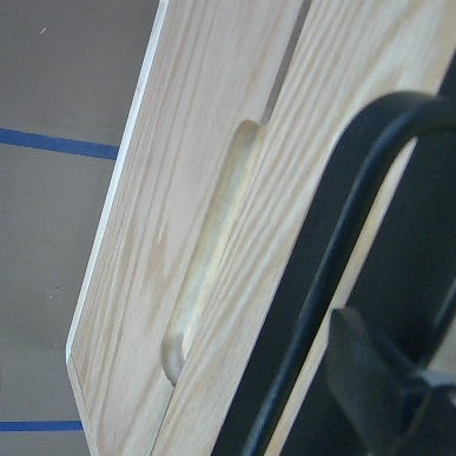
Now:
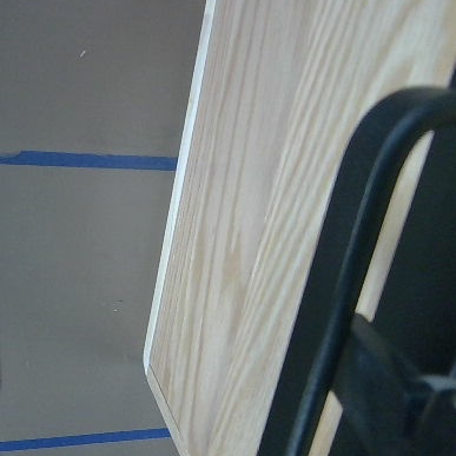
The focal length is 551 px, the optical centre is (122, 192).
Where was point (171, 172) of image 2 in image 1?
[114, 161]
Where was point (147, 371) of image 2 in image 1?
[68, 361]
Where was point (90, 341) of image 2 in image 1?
[17, 324]
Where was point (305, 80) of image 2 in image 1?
[240, 75]
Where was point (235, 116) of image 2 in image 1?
[176, 108]
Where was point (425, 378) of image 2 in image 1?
on the gripper
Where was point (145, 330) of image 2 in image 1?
[74, 319]
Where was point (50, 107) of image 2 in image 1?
out of view
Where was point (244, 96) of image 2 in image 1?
[187, 89]
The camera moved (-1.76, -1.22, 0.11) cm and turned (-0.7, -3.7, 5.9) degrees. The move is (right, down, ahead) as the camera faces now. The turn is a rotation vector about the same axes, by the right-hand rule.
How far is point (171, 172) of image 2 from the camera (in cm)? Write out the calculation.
In image 1: (114, 161)
Lens distortion: small
Corrected for the turn = (114, 161) rotated by (0.7, 3.7, -5.9) degrees = (146, 153)
Disparity in x = 146 - 171 = -25 px
Pixels from centre = 146 - 122 = 24 px
Depth = (focal length * move right - pixels from centre * move ahead) / disparity = (551 * (-1.76) - 24 * 0.11) / (-25) = (-969.76 - 2.64) / (-25) = -972.4 / (-25) = 38.9 cm
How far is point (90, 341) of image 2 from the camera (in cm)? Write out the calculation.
In image 1: (17, 324)
Lens distortion: small
Corrected for the turn = (17, 324) rotated by (0.7, 3.7, -5.9) degrees = (67, 324)
Disparity in x = 67 - 90 = -23 px
Pixels from centre = 67 - 122 = -55 px
Depth = (focal length * move right - pixels from centre * move ahead) / disparity = (551 * (-1.76) - (-55) * 0.11) / (-23) = (-969.76 - (-6.05)) / (-23) = -963.71 / (-23) = 41.9 cm
